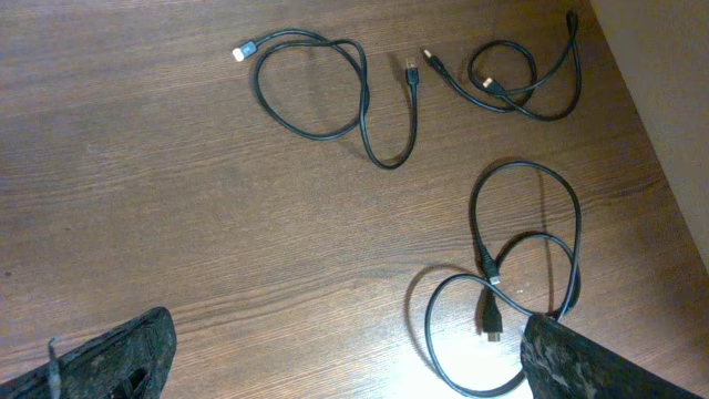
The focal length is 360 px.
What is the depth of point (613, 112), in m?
0.52
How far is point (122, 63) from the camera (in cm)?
41.3
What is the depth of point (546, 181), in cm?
47.3
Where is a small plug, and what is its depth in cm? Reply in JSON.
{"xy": [491, 311], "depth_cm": 42.1}
